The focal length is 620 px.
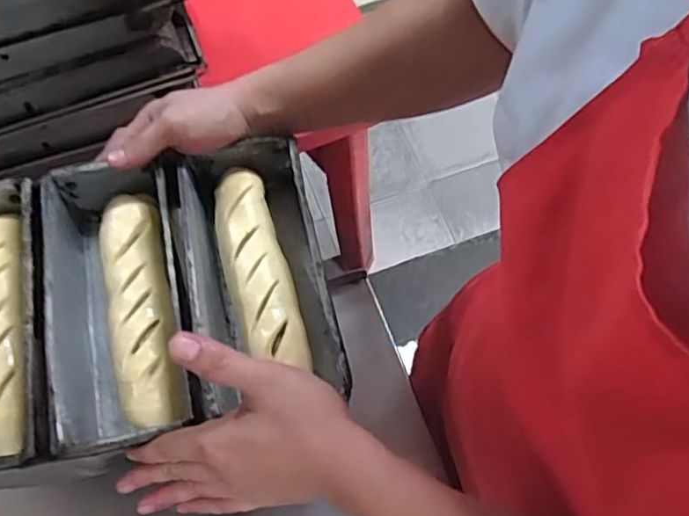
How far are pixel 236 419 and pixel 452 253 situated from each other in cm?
127.9

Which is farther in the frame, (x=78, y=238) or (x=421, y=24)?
(x=78, y=238)

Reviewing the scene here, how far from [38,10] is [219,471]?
53.3 centimetres

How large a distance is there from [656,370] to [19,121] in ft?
2.53

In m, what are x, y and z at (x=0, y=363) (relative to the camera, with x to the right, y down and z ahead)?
(-0.272, 0.083, 0.479)

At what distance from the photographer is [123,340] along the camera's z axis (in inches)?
19.10

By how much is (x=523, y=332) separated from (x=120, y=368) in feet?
1.03

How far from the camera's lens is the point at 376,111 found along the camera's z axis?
51.5 centimetres

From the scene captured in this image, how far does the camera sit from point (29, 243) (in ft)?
1.63

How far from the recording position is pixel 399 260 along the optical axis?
1.60 metres

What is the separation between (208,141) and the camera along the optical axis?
1.689 feet

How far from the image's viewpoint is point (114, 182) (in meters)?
0.55

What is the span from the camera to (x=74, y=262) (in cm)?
55.8

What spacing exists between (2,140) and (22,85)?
0.09 m

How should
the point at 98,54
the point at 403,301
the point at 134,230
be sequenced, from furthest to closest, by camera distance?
the point at 403,301 > the point at 98,54 > the point at 134,230

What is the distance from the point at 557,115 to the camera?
300 mm

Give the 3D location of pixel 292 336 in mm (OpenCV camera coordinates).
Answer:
(-41, 62, 482)

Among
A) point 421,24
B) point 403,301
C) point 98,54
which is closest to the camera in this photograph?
point 421,24

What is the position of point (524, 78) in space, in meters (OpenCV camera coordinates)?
(0.090, -0.089, 0.319)

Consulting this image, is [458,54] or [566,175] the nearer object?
[566,175]

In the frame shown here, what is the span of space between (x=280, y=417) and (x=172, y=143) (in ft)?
0.85

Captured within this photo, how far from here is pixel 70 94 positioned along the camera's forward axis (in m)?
0.76

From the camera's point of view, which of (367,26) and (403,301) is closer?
(367,26)
